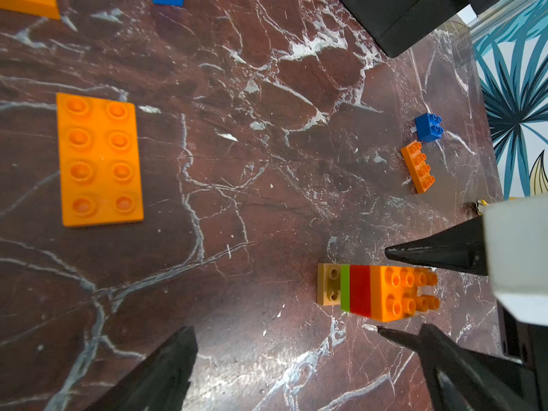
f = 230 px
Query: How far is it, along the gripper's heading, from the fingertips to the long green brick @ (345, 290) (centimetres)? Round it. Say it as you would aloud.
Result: Seven centimetres
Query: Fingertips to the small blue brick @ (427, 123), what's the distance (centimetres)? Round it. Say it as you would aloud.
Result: Thirty-four centimetres
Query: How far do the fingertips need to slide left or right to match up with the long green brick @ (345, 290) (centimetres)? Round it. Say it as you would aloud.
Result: Right by three centimetres
